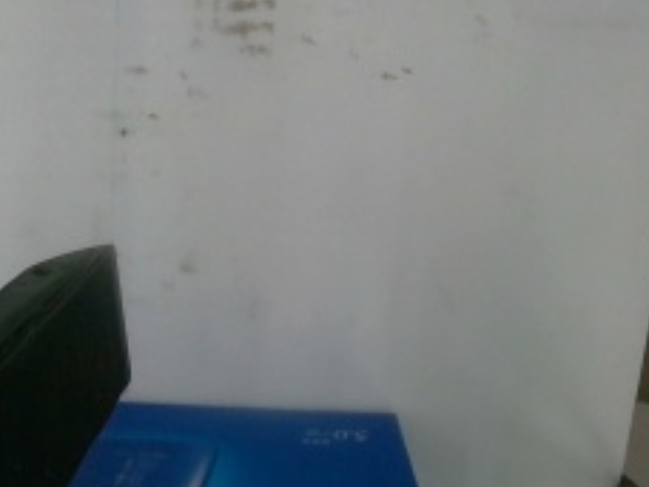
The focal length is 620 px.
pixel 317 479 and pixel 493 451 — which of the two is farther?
pixel 493 451

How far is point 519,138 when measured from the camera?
324mm

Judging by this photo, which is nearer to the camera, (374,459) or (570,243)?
(374,459)

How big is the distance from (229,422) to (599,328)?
0.210m

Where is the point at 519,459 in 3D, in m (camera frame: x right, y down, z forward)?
(0.113, 0.125, 0.355)

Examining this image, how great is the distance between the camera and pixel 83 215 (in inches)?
12.53

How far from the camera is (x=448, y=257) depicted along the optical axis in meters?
0.333

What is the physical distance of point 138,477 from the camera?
27.7cm

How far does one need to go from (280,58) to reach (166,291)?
134 mm

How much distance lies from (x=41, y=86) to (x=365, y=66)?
0.162 m

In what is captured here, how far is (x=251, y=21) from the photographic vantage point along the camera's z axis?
30.6 cm

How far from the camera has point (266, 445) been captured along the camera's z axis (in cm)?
30.9

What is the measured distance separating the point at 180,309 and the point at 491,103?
0.641 ft

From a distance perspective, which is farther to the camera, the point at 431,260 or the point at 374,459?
the point at 431,260

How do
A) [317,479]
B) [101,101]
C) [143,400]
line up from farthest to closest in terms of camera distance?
[143,400]
[101,101]
[317,479]

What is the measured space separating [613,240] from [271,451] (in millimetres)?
214

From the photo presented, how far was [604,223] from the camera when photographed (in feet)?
1.098

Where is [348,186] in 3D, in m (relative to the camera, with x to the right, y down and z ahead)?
(0.013, -0.030, 0.323)

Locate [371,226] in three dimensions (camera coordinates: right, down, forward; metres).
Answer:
(0.025, -0.009, 0.327)

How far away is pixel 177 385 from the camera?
0.336m

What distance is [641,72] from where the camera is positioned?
1.056 ft

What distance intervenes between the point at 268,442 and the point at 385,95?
0.608 feet

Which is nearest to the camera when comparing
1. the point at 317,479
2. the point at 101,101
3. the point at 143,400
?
the point at 317,479
